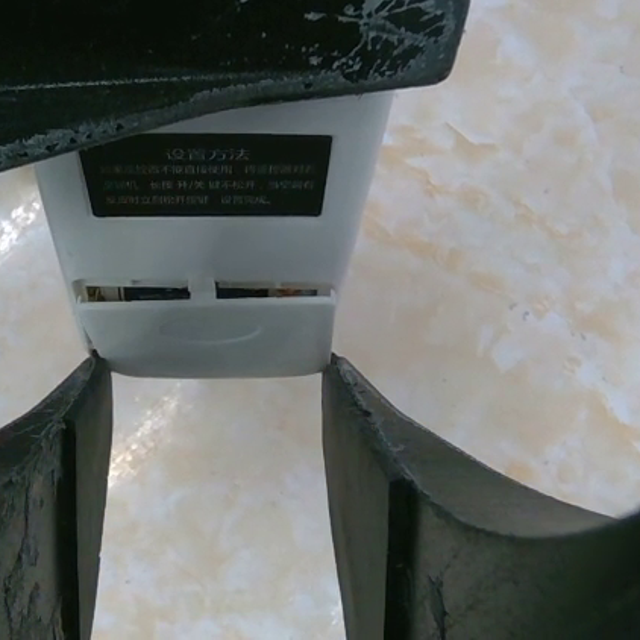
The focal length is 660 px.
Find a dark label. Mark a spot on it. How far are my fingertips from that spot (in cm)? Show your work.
Where the fingertips would meet: pixel (221, 371), depth: about 14.9 cm
Dark label: pixel (160, 176), depth: about 9.6 cm
Ahead = object depth - fingertip depth = 9.6 - 14.9 = -5.3 cm
Right of the fingertips: about -0.8 cm
Down from the fingertips: about -3.6 cm
Total distance = sqrt(ahead^2 + right^2 + down^2) = sqrt((-5.3)^2 + (-0.8)^2 + (-3.6)^2) = 6.5 cm
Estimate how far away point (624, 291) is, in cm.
30.7
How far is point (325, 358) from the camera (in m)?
0.141
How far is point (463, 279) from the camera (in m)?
0.310
